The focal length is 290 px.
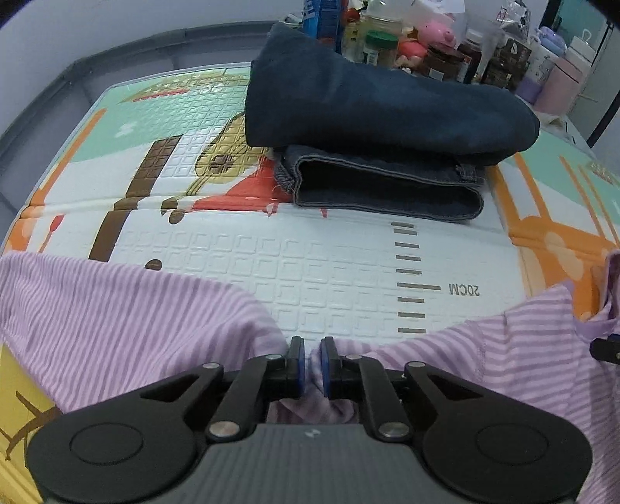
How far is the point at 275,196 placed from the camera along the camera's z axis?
23.2cm

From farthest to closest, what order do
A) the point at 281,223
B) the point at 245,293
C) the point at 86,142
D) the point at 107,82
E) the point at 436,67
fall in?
the point at 107,82 > the point at 436,67 > the point at 86,142 > the point at 281,223 > the point at 245,293

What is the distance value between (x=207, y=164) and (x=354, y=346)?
215 millimetres

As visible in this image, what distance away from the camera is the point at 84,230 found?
0.682 ft

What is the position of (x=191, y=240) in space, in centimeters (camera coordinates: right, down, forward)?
(-8.9, -2.4, 20.3)

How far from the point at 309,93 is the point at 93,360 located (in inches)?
9.92

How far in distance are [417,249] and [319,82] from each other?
0.155 m

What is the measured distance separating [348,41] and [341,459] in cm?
51.6

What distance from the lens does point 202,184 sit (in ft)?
0.795

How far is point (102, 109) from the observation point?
323 mm

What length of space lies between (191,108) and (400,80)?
0.829 ft

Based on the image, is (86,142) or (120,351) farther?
(86,142)

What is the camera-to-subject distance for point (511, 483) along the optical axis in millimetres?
34

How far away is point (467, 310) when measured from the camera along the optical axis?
0.190m

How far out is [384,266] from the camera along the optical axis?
0.204 metres

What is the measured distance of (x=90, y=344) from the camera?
0.517ft

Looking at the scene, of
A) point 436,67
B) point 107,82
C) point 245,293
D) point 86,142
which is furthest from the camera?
point 107,82

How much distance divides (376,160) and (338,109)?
52 mm

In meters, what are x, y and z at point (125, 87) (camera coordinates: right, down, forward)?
(-0.323, -0.321, 0.348)

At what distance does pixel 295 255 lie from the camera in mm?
203

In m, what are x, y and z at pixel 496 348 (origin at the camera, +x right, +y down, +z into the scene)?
(0.117, 0.048, 0.153)

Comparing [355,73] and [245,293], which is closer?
[245,293]

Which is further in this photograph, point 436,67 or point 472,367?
point 436,67
